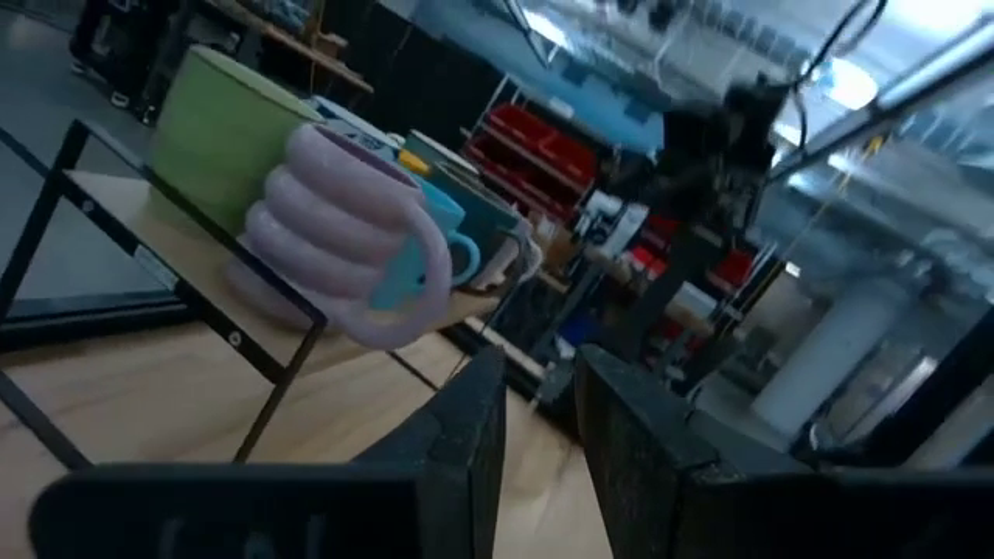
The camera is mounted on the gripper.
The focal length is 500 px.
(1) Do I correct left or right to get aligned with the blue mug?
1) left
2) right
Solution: 1
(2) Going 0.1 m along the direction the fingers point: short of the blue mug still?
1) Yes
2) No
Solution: 1
